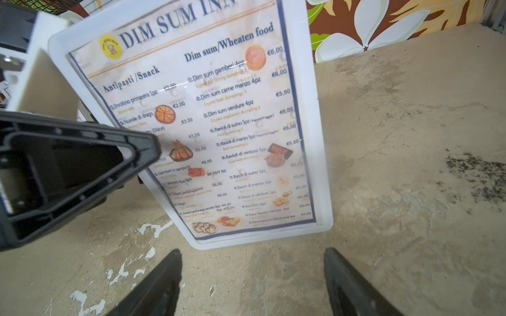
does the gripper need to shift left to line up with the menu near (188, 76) Yes.
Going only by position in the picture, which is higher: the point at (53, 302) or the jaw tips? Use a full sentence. In the picture, the jaw tips appear higher than the point at (53, 302).
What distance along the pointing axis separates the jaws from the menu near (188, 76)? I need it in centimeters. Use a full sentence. For the fingertips to be even with the menu near (188, 76), the arm must advance 7 centimeters.
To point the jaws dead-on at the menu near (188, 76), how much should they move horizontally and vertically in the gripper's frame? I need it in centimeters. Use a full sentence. The alignment correction needed for the menu near (188, 76) in the gripper's frame is 4 centimeters to the left and 8 centimeters up.
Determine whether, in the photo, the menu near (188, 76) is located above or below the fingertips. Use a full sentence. The menu near (188, 76) appears above the fingertips in the photo.
